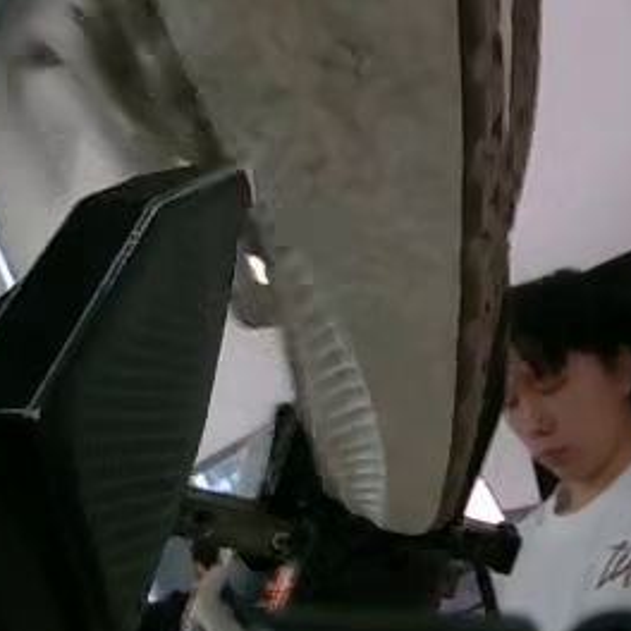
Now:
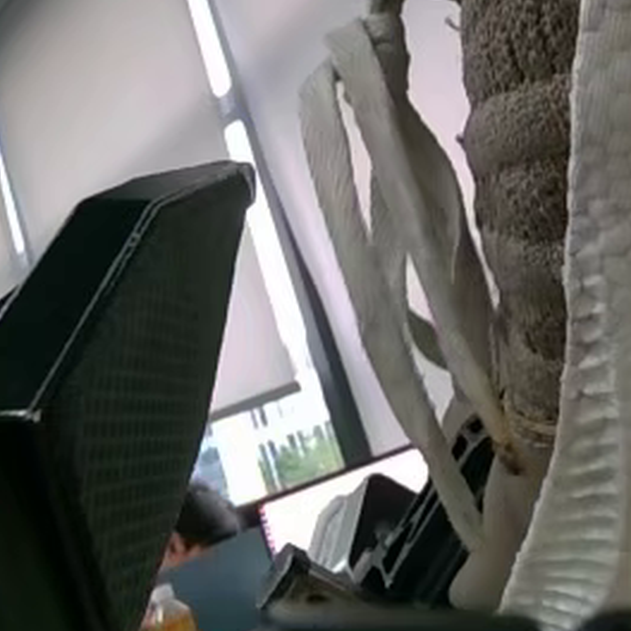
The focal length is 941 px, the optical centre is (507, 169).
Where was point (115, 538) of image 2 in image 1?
on the gripper
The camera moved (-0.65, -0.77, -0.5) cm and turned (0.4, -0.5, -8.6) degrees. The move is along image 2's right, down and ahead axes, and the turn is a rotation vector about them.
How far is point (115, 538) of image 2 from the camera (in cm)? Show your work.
In image 1: it moves with the camera, so can't triangulate
Estimated depth: about 7.1 cm
